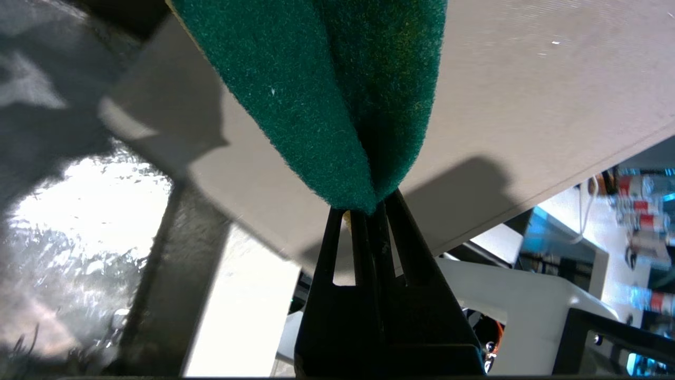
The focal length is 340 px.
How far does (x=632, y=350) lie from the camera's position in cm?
23.9

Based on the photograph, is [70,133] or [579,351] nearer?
[579,351]

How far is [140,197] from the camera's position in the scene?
0.50 m

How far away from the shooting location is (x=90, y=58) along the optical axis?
45.8cm

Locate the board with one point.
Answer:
(527,105)

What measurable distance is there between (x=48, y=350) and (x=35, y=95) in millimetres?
330

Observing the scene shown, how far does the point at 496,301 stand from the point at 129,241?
1.580 ft

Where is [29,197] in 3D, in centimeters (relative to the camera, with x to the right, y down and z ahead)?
(-38.8, 0.2, 43.4)

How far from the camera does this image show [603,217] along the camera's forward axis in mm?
1093

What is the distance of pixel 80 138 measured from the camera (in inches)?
18.04

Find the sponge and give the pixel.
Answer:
(327,95)

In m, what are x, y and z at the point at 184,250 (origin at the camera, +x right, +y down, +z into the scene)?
(-0.233, 0.083, 0.528)

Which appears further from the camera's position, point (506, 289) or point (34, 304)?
point (34, 304)

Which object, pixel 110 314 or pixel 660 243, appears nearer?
pixel 110 314

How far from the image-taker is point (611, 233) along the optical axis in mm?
1126

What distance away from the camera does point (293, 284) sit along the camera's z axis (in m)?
0.41

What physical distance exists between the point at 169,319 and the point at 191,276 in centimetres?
7.0

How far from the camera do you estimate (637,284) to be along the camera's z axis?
1236mm

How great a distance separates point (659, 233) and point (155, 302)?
1434 mm
